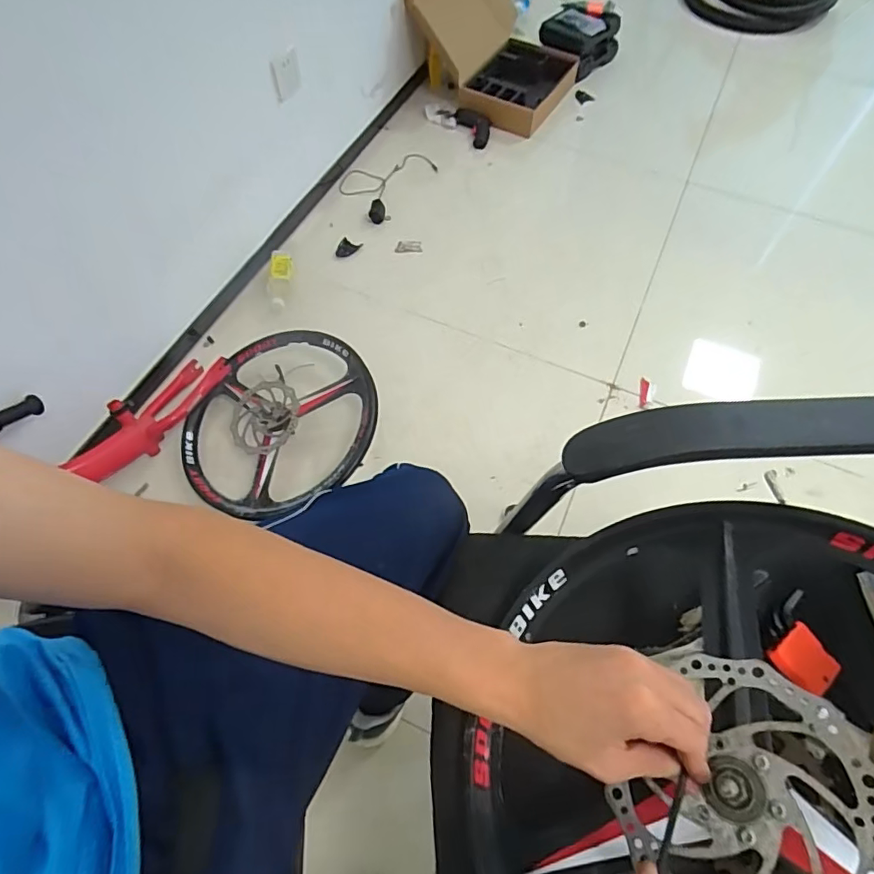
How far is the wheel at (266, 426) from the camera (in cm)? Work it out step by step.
Endpoints: (181, 427), (376, 427)
True size ≈ 39.1 cm
Size in the image = 376 − 181 = 195 px
Focal length ≈ 530 px
Distance from the camera = focal length × true size / size in the image = 530 × 39.1 / 195 = 106.3 cm
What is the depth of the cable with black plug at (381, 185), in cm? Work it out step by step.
Endpoints: (369, 221), (432, 160)
True size ≈ 25.6 cm
Size in the image = √((432 − 369)² + (221 − 160)²) = 88 px
Distance from the camera = focal length × true size / size in the image = 530 × 25.6 / 88 = 154.2 cm
